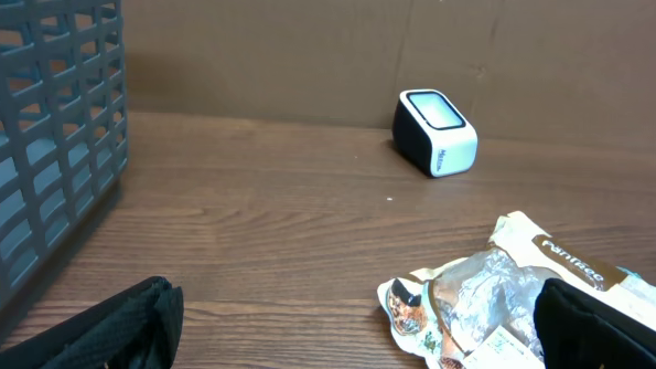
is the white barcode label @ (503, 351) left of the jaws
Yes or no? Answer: no
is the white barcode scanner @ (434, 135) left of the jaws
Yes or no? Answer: no
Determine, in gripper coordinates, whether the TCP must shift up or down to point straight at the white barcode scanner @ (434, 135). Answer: down
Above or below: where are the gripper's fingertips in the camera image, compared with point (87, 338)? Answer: above
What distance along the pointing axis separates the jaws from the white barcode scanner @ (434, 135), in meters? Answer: 0.393
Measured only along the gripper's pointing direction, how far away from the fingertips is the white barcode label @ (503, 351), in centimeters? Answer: 9.7
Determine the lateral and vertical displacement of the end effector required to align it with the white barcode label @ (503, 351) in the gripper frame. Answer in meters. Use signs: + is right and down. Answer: 0.110, 0.150
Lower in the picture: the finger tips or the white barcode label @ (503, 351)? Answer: the white barcode label @ (503, 351)
